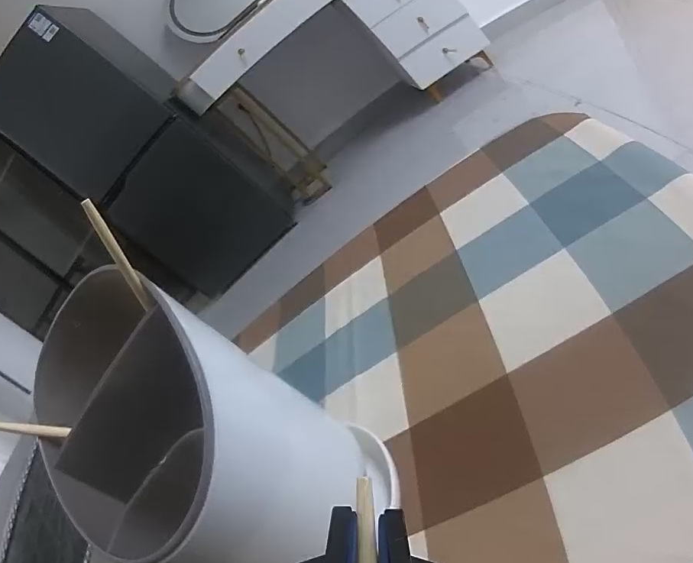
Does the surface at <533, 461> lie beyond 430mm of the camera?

no

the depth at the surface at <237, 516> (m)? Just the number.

0.15

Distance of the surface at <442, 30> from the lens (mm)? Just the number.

1559

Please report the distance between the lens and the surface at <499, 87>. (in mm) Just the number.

1488

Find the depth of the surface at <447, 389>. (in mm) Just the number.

249

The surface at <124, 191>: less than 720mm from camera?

no

